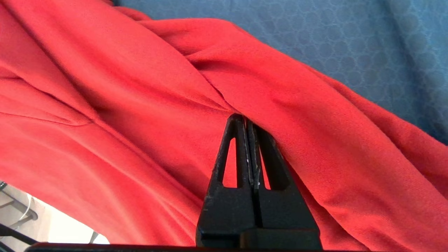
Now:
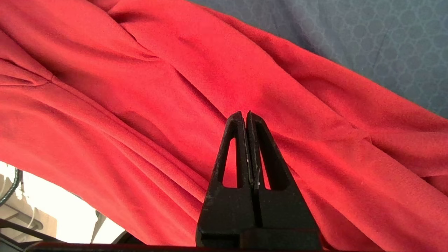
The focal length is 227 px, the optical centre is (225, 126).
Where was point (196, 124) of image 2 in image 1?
hidden
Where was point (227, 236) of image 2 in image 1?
on the gripper
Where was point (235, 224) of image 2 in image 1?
on the gripper
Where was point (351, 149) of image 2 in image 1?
out of view
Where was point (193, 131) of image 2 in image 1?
hidden
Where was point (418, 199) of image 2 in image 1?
out of view
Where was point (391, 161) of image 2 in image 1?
out of view
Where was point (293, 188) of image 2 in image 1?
on the gripper
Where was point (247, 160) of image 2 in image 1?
on the gripper
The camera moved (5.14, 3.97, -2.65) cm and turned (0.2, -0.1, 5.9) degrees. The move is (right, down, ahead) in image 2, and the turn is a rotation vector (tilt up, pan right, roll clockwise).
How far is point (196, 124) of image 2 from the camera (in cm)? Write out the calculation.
Same point in image 1: hidden, so can't triangulate
Estimated depth ≈ 14.6 cm
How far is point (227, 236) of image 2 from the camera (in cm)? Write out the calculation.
Same point in image 1: it moves with the camera, so can't triangulate
Estimated depth ≈ 6.8 cm
